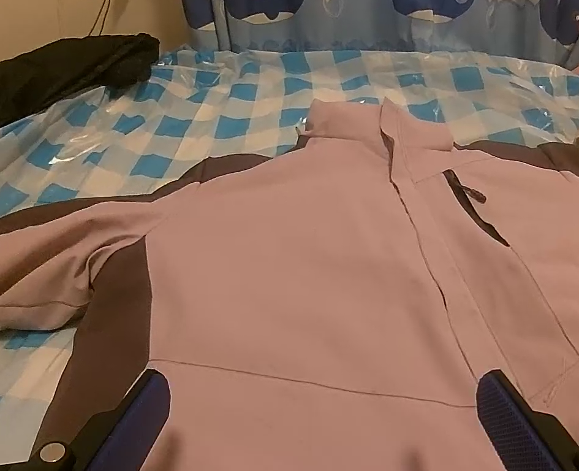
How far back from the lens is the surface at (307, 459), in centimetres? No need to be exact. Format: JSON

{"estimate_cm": 13}

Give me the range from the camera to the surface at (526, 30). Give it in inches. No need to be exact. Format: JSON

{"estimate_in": 29}

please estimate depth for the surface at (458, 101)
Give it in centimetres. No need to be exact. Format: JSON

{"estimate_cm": 56}

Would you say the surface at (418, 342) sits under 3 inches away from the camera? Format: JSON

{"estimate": false}

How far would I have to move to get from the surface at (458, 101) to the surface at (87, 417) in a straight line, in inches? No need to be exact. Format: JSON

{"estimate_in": 25}

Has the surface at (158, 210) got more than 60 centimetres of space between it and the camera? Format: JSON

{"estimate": false}

